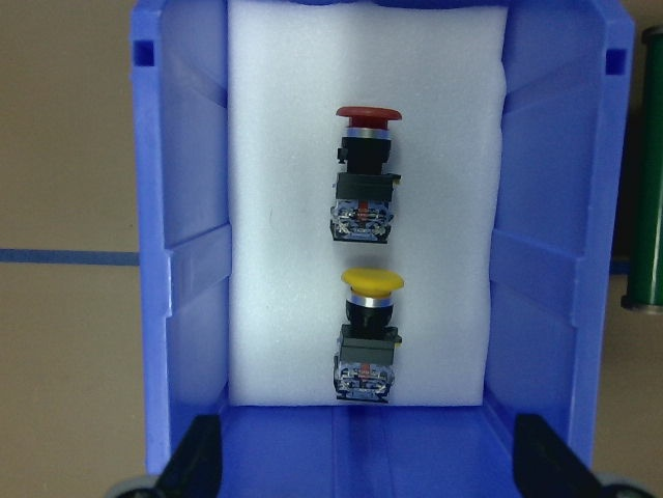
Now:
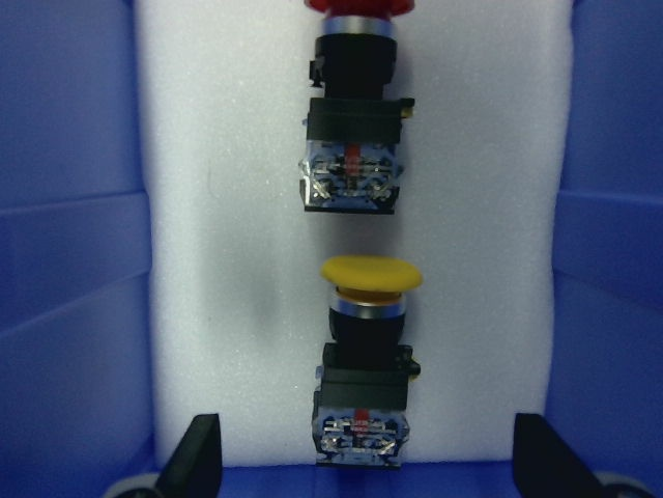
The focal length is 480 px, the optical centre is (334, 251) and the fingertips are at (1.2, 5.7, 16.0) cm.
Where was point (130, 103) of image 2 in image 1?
[224, 168]
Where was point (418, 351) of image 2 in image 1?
[401, 330]
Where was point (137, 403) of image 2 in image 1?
[219, 361]
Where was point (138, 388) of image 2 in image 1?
[220, 352]
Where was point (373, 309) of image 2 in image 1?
[373, 301]
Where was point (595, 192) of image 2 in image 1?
[511, 233]
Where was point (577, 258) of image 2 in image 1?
[504, 274]
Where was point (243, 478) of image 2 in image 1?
[286, 414]
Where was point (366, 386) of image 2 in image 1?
[368, 349]
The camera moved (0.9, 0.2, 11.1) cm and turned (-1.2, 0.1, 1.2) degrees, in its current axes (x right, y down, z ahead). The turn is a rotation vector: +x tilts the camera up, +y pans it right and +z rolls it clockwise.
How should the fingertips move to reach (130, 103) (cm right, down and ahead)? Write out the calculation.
Match in image 1: (224, 168)
Lens distortion: small
Without the rotation = (224, 168) rotated by (1.2, -0.1, -1.2) degrees = (221, 160)
Disparity in x = 221 − 130 = 91 px
Pixels from centre = 221 − 334 = -113 px
Depth = (focal length × move right − pixels from centre × move ahead) / disparity = (480 × 0.9 − (-113) × 11.1) / 91 = (432 − (-1254.3)) / 91 = 1686.3 / 91 = 18.5 cm
Right of the camera = (x − centre x) × depth / focal length = (130 − 334) × 18.5 / 480 = -7.9 cm
Down from the camera = (y − centre y) × depth / focal length = (103 − 251) × 18.5 / 480 = -5.7 cm
From the fingertips = (right, down, depth) − fingertips = (-7.9, -5.7, 18.5) − (1.2, 5.7, 16.0) = (-9.1, -11.4, 2.5) cm
Would closing now pinch that exact spot? no
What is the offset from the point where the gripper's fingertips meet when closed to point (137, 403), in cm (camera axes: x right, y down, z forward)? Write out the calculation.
Match in image 1: (219, 361)
Lens distortion: small
Without the rotation = (219, 361) rotated by (1.2, -0.1, -1.2) degrees = (221, 353)
Disparity in x = 221 − 137 = 84 px
Pixels from centre = 221 − 334 = -113 px
Depth = (focal length × move right − pixels from centre × move ahead) / disparity = (480 × 0.9 − (-113) × 11.1) / 84 = (432 − (-1254.3)) / 84 = 1686.3 / 84 = 20.1 cm
Right of the camera = (x − centre x) × depth / focal length = (137 − 334) × 20.1 / 480 = -8.2 cm
Down from the camera = (y − centre y) × depth / focal length = (403 − 251) × 20.1 / 480 = 6.4 cm
From the fingertips = (right, down, depth) − fingertips = (-8.2, 6.4, 20.1) − (1.2, 5.7, 16.0) = (-9.4, 0.7, 4.1) cm
Would closing now pinch that exact spot? no
